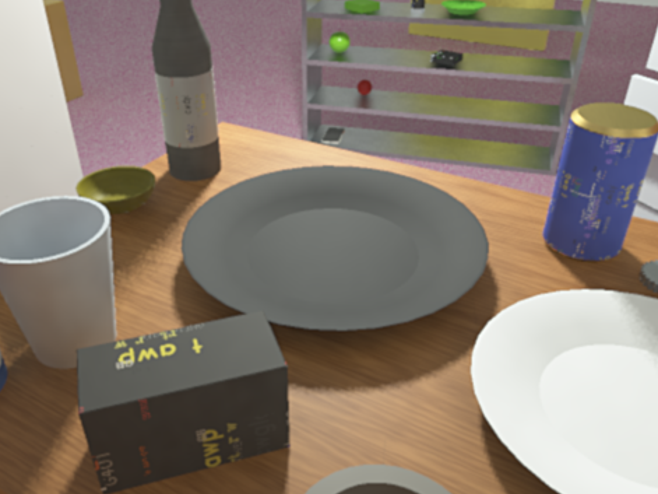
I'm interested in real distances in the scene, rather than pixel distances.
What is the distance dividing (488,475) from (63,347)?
0.954 ft

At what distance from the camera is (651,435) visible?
398mm

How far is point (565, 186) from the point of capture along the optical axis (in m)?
0.543

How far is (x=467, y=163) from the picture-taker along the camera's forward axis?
228.5cm

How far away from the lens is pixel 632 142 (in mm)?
498

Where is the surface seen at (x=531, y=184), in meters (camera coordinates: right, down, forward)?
(0.681, -0.211, 2.179)

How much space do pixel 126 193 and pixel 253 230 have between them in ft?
0.526

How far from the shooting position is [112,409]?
0.322 m

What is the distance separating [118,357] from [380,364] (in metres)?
0.187

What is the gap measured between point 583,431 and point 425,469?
0.342 feet

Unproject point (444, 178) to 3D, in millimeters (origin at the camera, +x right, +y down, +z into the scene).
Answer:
(126, -74, 696)

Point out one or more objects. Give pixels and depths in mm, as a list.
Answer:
- plate (618,409): 415 mm
- bowl (118,188): 657 mm

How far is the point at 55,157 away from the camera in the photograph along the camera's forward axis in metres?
0.997

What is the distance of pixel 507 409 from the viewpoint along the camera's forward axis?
0.400 m

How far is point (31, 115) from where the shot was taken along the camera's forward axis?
3.075ft
